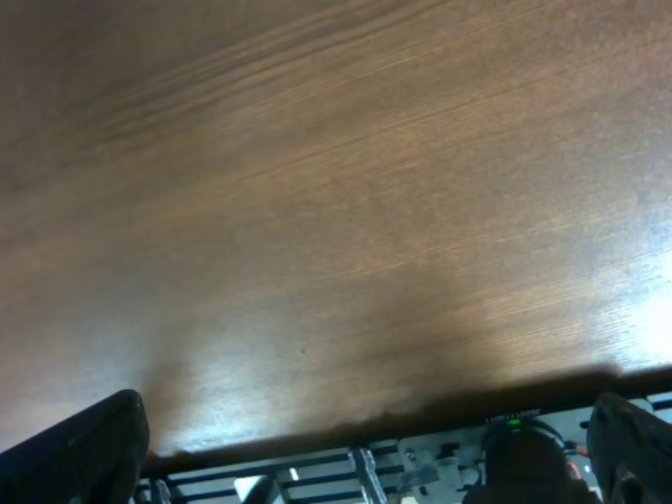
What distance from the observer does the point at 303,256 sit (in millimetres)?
402

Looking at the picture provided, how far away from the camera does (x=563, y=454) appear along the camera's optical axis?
314mm

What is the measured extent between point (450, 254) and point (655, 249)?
5.93 inches

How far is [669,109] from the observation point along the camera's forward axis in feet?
0.98

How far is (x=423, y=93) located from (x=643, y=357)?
26.7 centimetres

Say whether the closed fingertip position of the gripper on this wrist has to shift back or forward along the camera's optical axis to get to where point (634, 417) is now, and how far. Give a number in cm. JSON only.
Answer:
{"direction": "back", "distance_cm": 1.8}

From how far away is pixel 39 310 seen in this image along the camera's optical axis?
0.50m

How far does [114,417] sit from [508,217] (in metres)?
0.32

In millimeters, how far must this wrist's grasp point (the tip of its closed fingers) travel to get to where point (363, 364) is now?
319

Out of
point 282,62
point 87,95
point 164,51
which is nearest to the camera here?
point 282,62

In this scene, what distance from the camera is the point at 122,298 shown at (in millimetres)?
467

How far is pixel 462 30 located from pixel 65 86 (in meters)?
0.36

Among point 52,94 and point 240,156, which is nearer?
point 240,156

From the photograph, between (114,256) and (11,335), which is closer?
(114,256)

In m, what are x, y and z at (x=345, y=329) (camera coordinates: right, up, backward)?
(0.009, -0.069, -0.404)

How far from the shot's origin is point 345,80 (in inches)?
14.16

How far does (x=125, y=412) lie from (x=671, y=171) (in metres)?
0.36

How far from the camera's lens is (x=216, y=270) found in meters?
0.43

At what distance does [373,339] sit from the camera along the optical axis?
1.307 feet

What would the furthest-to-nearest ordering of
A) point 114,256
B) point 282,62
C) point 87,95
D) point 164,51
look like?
point 114,256
point 87,95
point 164,51
point 282,62

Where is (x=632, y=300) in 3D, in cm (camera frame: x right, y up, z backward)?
(22.6, -3.7, -33.0)

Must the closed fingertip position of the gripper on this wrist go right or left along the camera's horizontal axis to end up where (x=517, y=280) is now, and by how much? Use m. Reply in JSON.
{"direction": "right", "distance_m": 0.138}

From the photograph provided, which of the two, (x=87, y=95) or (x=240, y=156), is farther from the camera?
(x=87, y=95)

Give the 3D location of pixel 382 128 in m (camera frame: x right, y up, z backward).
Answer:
(0.038, 0.098, -0.359)

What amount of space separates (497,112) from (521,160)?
0.131 feet

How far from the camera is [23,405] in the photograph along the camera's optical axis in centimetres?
53.8

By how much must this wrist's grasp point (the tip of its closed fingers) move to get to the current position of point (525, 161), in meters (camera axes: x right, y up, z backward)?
(0.137, 0.103, -0.238)
